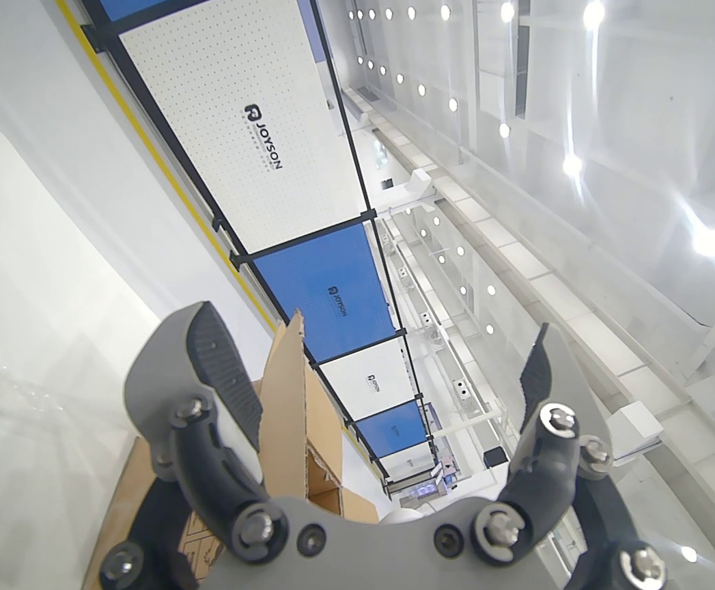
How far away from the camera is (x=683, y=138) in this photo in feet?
17.729

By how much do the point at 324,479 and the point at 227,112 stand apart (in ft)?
7.121

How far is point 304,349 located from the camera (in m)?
3.438

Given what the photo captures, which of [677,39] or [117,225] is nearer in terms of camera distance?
[117,225]

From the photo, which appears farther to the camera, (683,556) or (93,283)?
(683,556)

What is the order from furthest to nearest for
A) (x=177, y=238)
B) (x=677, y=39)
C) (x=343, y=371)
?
(x=677, y=39) > (x=343, y=371) > (x=177, y=238)

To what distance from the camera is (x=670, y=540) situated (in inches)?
225.54

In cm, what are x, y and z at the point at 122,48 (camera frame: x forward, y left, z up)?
(176.9, 125.7, 131.4)

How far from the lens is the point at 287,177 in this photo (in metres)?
2.321

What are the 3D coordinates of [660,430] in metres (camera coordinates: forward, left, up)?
(5.602, -5.936, -2.666)

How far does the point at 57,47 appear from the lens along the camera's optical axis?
141.5 cm

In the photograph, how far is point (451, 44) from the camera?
9.992 meters

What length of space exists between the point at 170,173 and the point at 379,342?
2.414 m

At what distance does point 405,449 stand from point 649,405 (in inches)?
210.52

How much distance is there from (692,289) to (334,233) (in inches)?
312.89

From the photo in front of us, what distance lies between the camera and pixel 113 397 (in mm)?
392

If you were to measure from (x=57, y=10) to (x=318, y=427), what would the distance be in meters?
2.221

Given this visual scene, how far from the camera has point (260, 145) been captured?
217.0cm

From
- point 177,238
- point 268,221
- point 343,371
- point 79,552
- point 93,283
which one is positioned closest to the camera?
point 79,552

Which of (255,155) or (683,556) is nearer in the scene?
(255,155)

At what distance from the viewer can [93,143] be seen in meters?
1.486

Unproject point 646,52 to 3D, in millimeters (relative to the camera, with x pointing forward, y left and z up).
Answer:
(5458, -5405, 4628)

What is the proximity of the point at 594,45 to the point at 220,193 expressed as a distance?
8565mm
